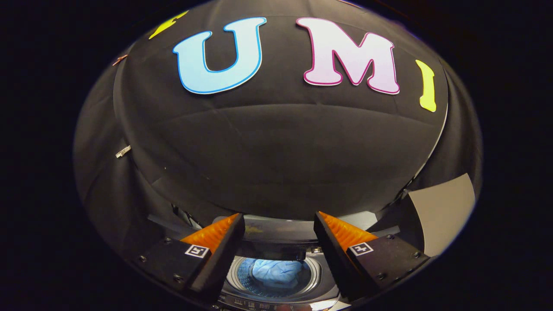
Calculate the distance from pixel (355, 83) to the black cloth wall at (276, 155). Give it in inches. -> My estimate is 15.0 inches.
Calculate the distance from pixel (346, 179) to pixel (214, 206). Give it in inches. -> My estimate is 28.0 inches.
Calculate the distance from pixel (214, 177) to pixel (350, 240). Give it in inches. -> My estimate is 22.6 inches.
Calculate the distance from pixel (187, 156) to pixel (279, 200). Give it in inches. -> My estimate is 18.3 inches.
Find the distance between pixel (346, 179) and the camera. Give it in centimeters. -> Somewhere near 55.1 centimeters.
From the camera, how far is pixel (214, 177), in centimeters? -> It's 55.3 centimeters away.
